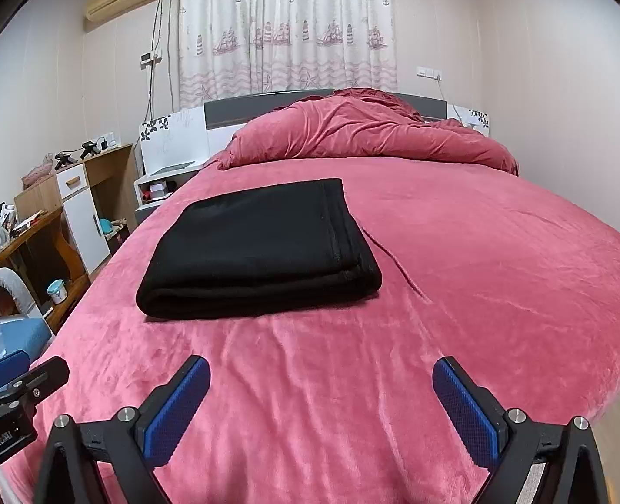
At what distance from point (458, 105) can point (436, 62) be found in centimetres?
48.7

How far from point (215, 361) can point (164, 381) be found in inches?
2.50

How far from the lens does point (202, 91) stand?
170.2cm

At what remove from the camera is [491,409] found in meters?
0.058

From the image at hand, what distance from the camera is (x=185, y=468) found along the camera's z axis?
14.8 cm

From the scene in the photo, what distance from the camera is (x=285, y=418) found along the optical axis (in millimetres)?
197

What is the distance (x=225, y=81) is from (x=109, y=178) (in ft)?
4.341

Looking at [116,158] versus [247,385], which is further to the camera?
[116,158]

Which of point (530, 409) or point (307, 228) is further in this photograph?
point (307, 228)

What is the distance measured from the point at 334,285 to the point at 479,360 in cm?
18.2

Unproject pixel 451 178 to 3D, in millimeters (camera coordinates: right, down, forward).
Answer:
(533, -292, 887)

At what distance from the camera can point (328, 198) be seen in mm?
389

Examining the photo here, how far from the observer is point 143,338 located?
0.928 ft

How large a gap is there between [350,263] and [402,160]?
106.4 centimetres

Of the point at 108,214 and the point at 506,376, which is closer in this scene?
the point at 506,376

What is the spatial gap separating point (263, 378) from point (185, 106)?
86.34 inches

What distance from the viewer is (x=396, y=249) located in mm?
405

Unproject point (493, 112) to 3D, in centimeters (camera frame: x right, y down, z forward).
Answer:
(183.7, -149.8, 199.0)

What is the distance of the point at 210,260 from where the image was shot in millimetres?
293

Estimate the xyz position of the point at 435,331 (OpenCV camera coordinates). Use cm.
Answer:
(14.1, 8.7, 26.7)

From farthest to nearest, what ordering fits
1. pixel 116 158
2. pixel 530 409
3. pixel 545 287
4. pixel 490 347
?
pixel 116 158 → pixel 545 287 → pixel 490 347 → pixel 530 409

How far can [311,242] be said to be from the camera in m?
0.310

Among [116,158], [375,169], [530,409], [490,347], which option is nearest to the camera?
[530,409]
